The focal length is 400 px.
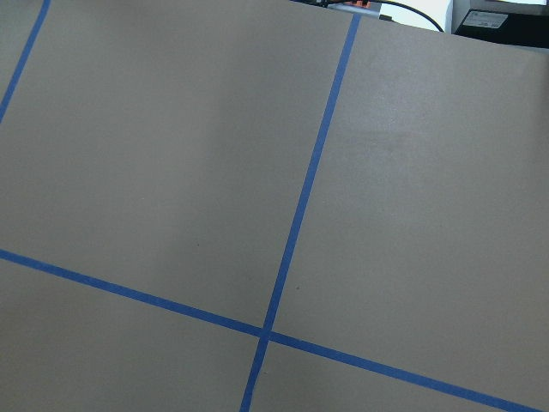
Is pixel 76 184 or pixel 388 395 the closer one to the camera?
pixel 388 395

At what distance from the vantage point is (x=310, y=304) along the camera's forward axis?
43.5 centimetres

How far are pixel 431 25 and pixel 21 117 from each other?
0.568 m

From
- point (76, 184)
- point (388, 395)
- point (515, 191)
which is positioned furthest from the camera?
point (76, 184)

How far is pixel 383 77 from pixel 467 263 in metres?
0.236

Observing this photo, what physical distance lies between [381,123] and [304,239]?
166mm

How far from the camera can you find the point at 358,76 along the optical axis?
480mm

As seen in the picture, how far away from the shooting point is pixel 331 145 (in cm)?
46.7

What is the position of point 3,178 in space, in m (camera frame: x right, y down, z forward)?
(-0.334, -0.032, 0.484)

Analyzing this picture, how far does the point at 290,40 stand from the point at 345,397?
41.9cm

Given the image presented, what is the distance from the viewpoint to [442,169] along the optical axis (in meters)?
0.454

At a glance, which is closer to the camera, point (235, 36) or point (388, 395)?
point (388, 395)

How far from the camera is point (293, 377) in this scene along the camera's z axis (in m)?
0.423

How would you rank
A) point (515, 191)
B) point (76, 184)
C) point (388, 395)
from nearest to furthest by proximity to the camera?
point (388, 395), point (515, 191), point (76, 184)

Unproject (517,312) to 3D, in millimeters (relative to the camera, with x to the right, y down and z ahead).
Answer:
(259, 116, 421)

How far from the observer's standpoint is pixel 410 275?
435 millimetres

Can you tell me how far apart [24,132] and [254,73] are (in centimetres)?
29.7

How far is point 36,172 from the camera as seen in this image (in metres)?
0.483

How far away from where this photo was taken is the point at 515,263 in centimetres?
43.0

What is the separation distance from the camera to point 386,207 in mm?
450

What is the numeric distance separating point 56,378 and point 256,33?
1.535ft

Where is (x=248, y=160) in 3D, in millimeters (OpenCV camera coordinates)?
(-31, -53, 470)
